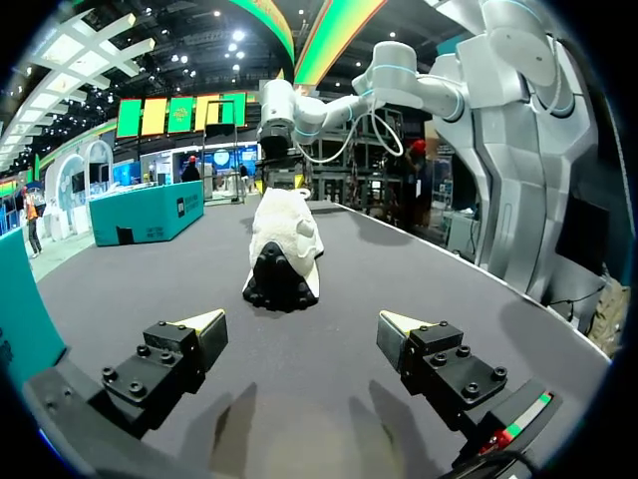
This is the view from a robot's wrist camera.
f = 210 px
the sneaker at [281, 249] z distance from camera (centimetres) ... 20.2
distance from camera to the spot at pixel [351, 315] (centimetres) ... 21.4
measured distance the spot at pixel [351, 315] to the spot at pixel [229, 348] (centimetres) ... 12.9
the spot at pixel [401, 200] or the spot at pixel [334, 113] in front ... spot at pixel [334, 113]
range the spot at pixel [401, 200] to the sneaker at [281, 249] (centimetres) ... 299.3
